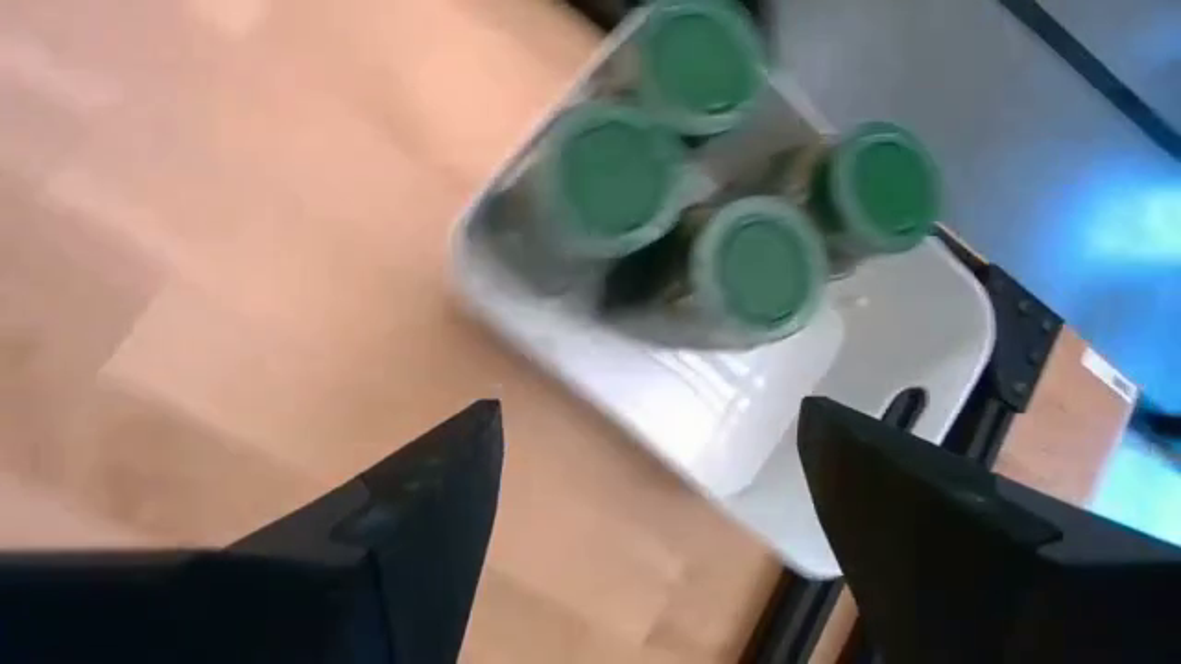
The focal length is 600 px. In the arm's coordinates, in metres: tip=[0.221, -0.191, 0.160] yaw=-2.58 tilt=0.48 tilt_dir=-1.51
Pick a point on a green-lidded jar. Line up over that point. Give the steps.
Green-lidded jar: pixel (862, 181)
Where the gripper would land: (521, 391)
Offset right in the image ≈ 0.096 m
Offset up in the image ≈ 0.072 m
Image right, in the arm's axes = (cos(yaw), sin(yaw)) = (cos(-2.58), sin(-2.58)) = (-0.846, -0.533)
Image up, in the arm's axes = (-sin(yaw), cos(yaw)) = (0.533, -0.846)
Move = offset right · image right + offset up · image up = 0.096 · (-0.846, -0.533) + 0.072 · (0.533, -0.846) = (-0.043, -0.112) m
Target = tip + move = (0.221, -0.191) + (-0.043, -0.112) = (0.178, -0.303) m
Length of the move = √((-0.043)² + (-0.112)²) = 0.120 m
Already lined up (within 0.02 m)? 0.120 ≥ 0.02, so no
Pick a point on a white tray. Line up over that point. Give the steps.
White tray: pixel (895, 338)
Where the gripper would land: (521, 391)
Offset right in the image ≈ 0.174 m
Offset up in the image ≈ 0.024 m
Image right, in the arm's axes = (cos(yaw), sin(yaw)) = (cos(-2.58), sin(-2.58)) = (-0.846, -0.533)
Image up, in the arm's axes = (-sin(yaw), cos(yaw)) = (0.533, -0.846)
Move = offset right · image right + offset up · image up = 0.174 · (-0.846, -0.533) + 0.024 · (0.533, -0.846) = (-0.134, -0.113) m
Target = tip + move = (0.221, -0.191) + (-0.134, -0.113) = (0.087, -0.304) m
Length of the move = √((-0.134)² + (-0.113)²) = 0.175 m
Already lined up (within 0.02 m)? 0.175 ≥ 0.02, so no
